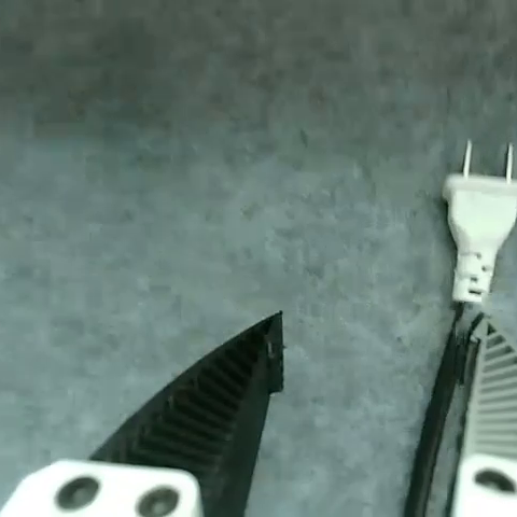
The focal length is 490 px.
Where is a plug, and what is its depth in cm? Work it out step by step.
Position in the image: (485, 222)
Edges: (448, 209), (508, 233)
Apparent size = sqrt((508 - 448)**2 + (233 - 209)**2) = 65 px
Real size ~ 1.9 cm
Distance = focal length * real size / apparent size = 490 * 1.9 / 65 = 14.3 cm
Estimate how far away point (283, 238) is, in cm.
16.4
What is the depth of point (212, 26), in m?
0.19
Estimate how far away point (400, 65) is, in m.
0.17
